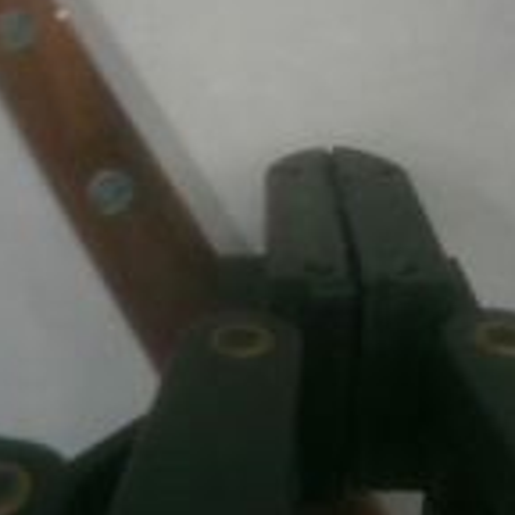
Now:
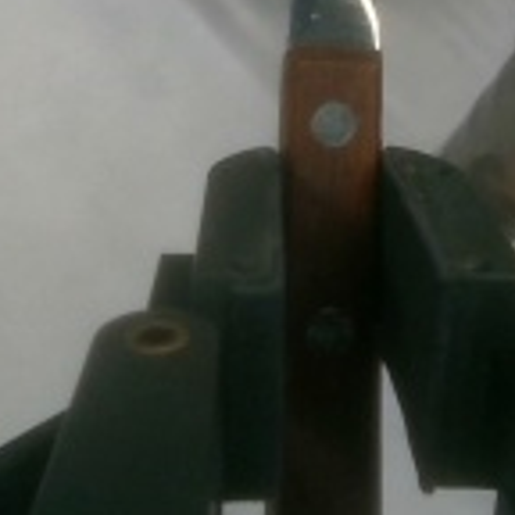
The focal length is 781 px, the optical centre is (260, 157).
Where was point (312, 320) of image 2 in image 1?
moved
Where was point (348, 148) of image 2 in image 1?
moved
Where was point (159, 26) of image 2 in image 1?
out of view
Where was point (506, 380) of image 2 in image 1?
on the gripper
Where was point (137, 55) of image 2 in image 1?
out of view
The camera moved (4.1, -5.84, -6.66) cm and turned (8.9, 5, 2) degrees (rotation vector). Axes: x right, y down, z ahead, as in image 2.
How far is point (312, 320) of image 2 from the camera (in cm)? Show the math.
In image 1: it moved, so can't triangulate
Depth by eye ≈ 8.6 cm
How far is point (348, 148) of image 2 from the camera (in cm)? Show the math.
In image 1: it moved, so can't triangulate
Depth by eye ≈ 8.6 cm
